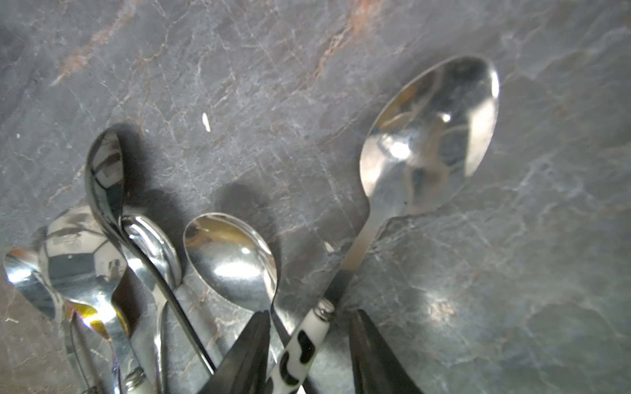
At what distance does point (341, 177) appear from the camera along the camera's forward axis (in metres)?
0.10

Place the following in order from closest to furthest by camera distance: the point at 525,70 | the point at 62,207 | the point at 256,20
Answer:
1. the point at 525,70
2. the point at 256,20
3. the point at 62,207

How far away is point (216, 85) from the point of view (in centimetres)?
10.7

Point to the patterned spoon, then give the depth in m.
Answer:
(361, 251), 0.095 m

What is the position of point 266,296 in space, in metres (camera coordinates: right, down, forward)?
(-0.019, 0.043, 0.100)

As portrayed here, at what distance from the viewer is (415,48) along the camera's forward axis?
0.09 meters

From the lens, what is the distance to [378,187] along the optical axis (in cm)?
8.9

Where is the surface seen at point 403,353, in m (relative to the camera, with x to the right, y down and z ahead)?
(0.040, 0.062, 0.093)

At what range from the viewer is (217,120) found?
10.8 cm

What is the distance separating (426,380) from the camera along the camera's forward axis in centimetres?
9.2

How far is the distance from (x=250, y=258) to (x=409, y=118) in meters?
0.09

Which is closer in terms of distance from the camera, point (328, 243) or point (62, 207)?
point (328, 243)

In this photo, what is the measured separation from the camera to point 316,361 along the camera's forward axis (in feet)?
0.34

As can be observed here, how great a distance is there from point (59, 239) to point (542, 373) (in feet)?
0.76

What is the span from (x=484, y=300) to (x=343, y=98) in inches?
3.67

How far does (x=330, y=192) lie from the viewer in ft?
0.32

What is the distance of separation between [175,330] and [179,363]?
0.060 ft

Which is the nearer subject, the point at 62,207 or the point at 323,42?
the point at 323,42
